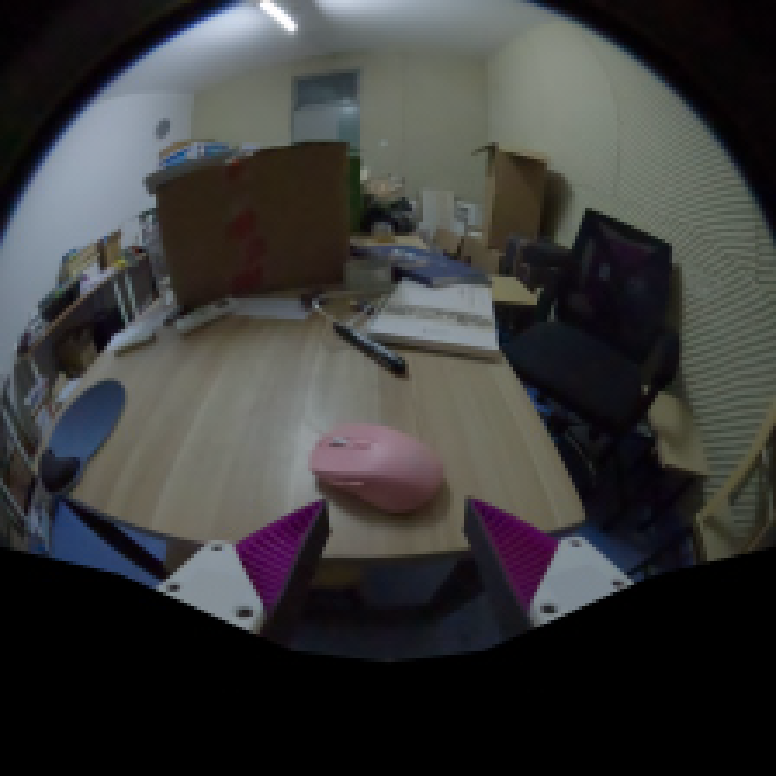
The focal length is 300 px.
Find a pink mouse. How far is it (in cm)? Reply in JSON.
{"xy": [379, 465], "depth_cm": 21.6}
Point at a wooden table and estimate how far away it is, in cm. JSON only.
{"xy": [209, 417], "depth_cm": 29.9}
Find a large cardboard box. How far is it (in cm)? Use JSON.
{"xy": [254, 219], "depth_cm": 48.3}
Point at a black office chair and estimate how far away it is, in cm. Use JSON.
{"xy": [611, 320], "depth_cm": 93.1}
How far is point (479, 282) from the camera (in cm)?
58.4
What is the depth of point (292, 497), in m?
0.230
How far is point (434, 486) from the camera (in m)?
0.222
